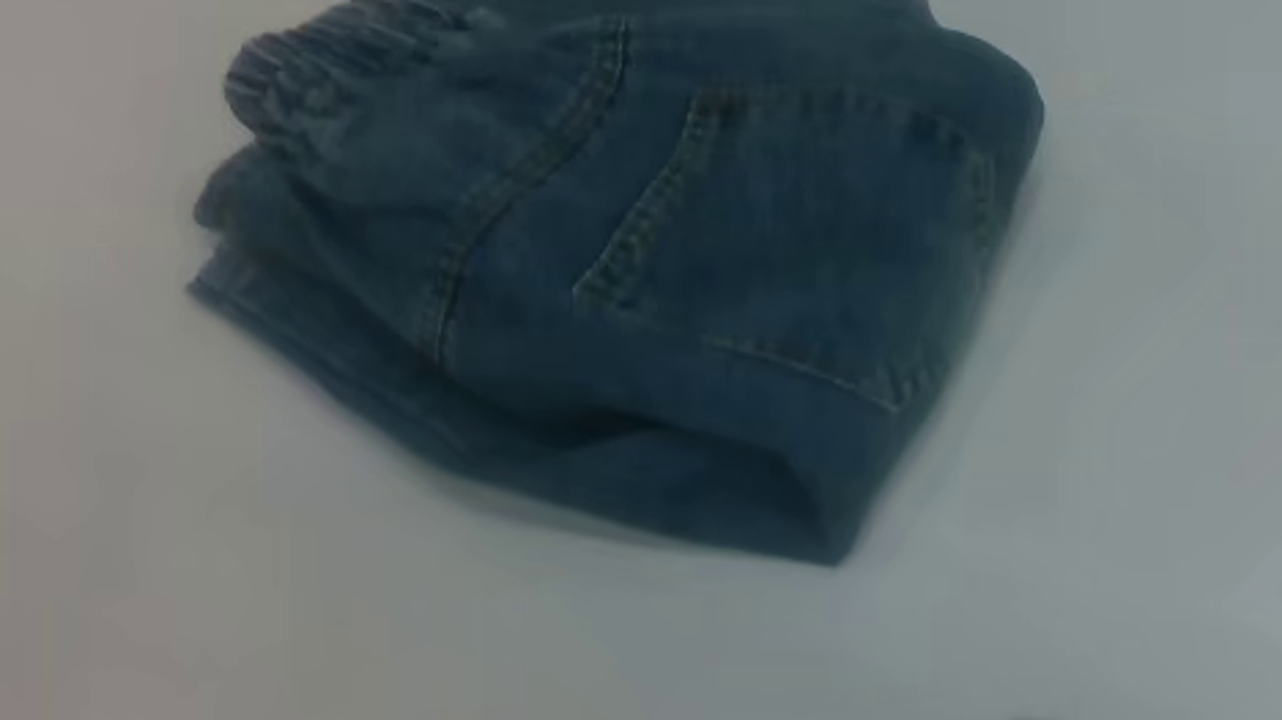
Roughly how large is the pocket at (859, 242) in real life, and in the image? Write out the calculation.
True size ≈ 11.3 cm
Endpoints: (659, 174), (978, 283)
Size in pixels = √((978 - 659)² + (283 - 174)²) = 337 px
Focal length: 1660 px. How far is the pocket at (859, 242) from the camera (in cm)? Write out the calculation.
Depth = focal length × true size / size in pixels = 1660 × 11.3 / 337 = 55.7 cm
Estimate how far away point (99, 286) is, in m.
0.59
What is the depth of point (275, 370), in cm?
56.2
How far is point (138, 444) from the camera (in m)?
0.54
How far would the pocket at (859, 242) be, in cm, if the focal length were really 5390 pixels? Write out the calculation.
Depth = focal length × true size / size in pixels = 5390 × 11.3 / 337 = 180.7 cm
